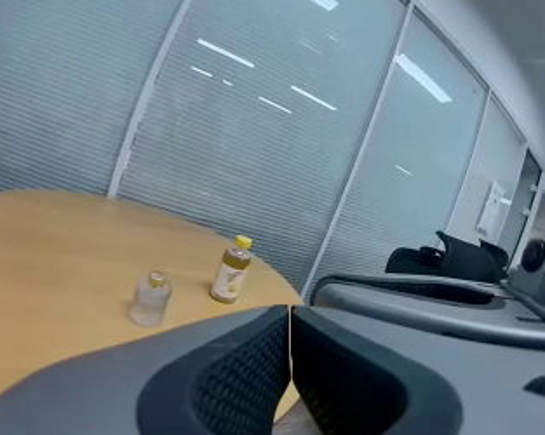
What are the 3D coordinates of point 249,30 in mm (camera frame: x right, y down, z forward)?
(-112, -825, 988)

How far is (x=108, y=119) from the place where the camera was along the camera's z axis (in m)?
0.931

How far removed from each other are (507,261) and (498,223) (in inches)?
34.21

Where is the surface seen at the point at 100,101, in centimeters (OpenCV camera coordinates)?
(-70.2, -44.4, 89.5)

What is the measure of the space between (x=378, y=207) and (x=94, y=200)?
1.462 m

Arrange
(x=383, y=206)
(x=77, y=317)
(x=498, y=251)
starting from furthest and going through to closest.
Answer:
(x=498, y=251), (x=383, y=206), (x=77, y=317)

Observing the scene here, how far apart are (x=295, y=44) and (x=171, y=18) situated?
56.9cm

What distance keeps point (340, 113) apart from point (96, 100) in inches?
44.61

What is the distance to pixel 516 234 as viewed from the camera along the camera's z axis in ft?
8.883

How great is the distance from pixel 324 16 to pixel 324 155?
72.3 cm

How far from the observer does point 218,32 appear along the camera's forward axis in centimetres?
95.3

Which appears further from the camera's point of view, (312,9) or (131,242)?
(312,9)

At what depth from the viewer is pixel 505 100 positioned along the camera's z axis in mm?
1726

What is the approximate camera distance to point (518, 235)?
2.738m

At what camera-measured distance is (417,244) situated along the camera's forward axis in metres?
1.782

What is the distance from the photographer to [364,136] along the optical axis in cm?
133.8

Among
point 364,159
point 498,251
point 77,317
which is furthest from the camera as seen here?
point 498,251

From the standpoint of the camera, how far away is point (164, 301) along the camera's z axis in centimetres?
47.4

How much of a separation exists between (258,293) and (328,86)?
102.5cm

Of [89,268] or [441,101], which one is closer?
[89,268]

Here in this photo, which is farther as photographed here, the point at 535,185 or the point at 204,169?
the point at 535,185

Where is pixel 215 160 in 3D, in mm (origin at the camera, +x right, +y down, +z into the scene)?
(-257, -248, 1136)

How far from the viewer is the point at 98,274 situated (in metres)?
0.535
